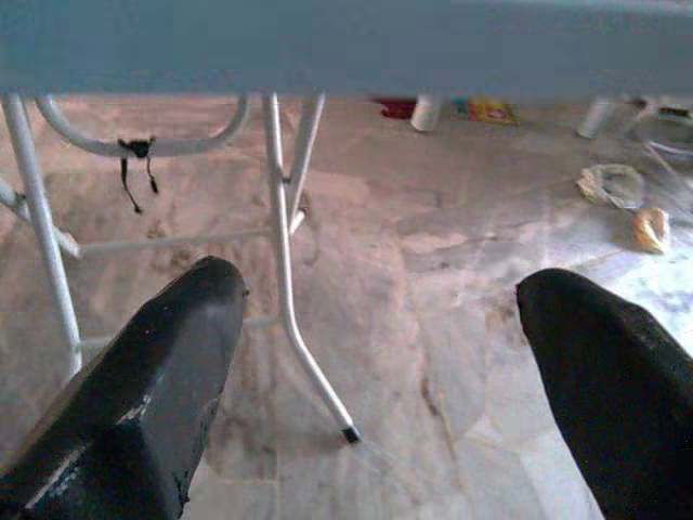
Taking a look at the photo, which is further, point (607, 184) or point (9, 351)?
point (607, 184)

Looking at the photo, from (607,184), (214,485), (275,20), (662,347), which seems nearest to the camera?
(662,347)

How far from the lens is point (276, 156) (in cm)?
65.2

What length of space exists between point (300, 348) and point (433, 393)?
28.2 centimetres

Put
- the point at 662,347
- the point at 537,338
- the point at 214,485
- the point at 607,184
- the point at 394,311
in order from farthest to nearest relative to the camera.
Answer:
the point at 607,184, the point at 394,311, the point at 214,485, the point at 537,338, the point at 662,347

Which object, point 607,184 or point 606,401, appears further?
point 607,184

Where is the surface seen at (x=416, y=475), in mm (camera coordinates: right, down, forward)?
(117, 374, 745)

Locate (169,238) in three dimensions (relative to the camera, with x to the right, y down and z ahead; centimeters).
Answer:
(-42.0, -3.8, 103.6)

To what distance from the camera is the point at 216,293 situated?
0.083 m

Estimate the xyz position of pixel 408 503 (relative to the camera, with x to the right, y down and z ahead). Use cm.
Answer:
(10.0, 40.5, 71.5)

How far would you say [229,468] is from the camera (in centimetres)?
71.8

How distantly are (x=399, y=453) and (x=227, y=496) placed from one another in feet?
0.954

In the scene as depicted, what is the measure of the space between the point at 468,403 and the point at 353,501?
0.283 metres

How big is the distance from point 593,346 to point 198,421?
0.067 meters

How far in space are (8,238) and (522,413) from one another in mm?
1159

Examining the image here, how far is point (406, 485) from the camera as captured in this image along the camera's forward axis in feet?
2.401

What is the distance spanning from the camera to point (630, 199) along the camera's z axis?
1.378 meters

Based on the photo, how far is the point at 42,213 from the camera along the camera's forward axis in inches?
23.23

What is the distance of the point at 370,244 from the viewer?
3.627 ft

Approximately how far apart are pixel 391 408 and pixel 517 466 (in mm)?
238

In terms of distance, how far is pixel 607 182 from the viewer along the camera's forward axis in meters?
1.425

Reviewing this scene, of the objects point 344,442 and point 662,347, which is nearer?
point 662,347

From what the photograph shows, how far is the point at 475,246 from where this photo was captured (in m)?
1.148
